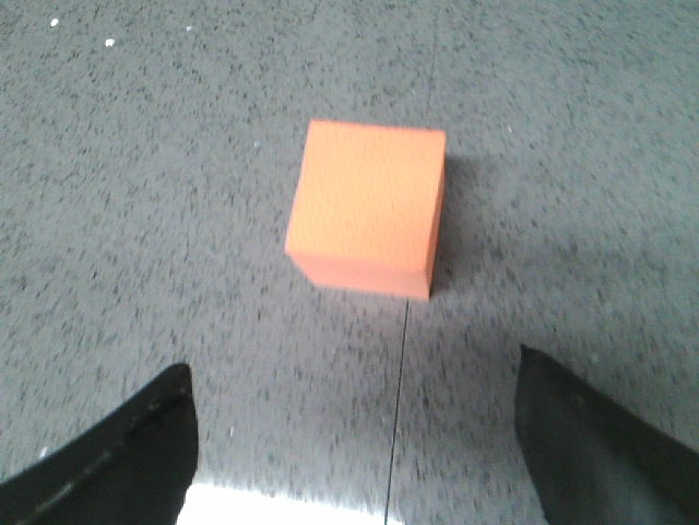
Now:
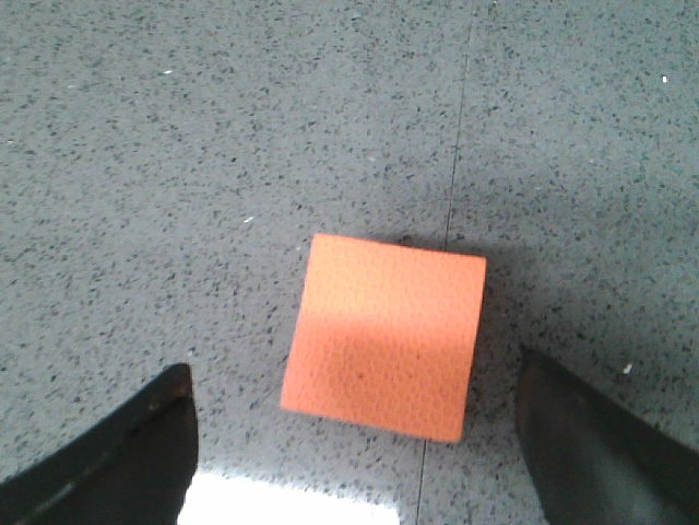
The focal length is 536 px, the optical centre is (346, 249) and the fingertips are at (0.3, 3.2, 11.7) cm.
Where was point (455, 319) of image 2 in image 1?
[422, 179]
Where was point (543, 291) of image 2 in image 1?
[503, 190]
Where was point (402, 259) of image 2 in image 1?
[380, 136]
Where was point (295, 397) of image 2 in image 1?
[296, 241]
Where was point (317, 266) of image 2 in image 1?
[313, 144]
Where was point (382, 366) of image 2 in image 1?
[365, 218]
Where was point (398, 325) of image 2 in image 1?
[377, 185]
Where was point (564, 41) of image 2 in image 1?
out of view
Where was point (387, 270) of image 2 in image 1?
[368, 144]
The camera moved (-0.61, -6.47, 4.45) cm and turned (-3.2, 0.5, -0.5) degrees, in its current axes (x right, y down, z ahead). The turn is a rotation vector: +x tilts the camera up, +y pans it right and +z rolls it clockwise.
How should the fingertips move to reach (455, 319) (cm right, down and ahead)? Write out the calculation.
Same point in image 1: (422, 179)
Lens distortion: small
With the camera's turn undone = (422, 179) rotated by (3.2, -0.5, 0.5) degrees = (419, 149)
Disparity in y = 149 - 319 = -170 px
Pixels from centre = 149 - 249 = -100 px
Depth = (focal length * move down - pixels from centre * move ahead) / disparity = (536 * (-6.47) - (-100) * 4.45) / (-170) = (-3467.92 - (-445)) / (-170) = -3022.92 / (-170) = 17.8 cm
Right of the camera = (x - centre x) * depth / focal length = (455 - 346) * 17.8 / 536 = 3.6 cm
Down from the camera = (y - centre y) * depth / focal length = (319 - 249) * 17.8 / 536 = 2.3 cm
From the fingertips = (right, down, depth) - fingertips = (3.6, 2.3, 17.8) - (0.3, 3.2, 11.7) = (3.3, -0.9, 6.1) cm
If I closed now, would that point be between the fingertips? no
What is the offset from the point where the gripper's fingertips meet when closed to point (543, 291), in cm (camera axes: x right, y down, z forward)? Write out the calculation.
Same point in image 1: (503, 190)
Lens distortion: small
With the camera's turn undone = (503, 190) rotated by (3.2, -0.5, 0.5) degrees = (500, 161)
Disparity in y = 161 - 291 = -130 px
Pixels from centre = 161 - 249 = -88 px
Depth = (focal length * move down - pixels from centre * move ahead) / disparity = (536 * (-6.47) - (-88) * 4.45) / (-130) = (-3467.92 - (-391.6)) / (-130) = -3076.32 / (-130) = 23.7 cm
Right of the camera = (x - centre x) * depth / focal length = (543 - 346) * 23.7 / 536 = 8.7 cm
Down from the camera = (y - centre y) * depth / focal length = (291 - 249) * 23.7 / 536 = 1.9 cm
From the fingertips = (right, down, depth) - fingertips = (8.7, 1.9, 23.7) - (0.3, 3.2, 11.7) = (8.4, -1.3, 12.0) cm
If I closed now, would that point be between the fingertips? no
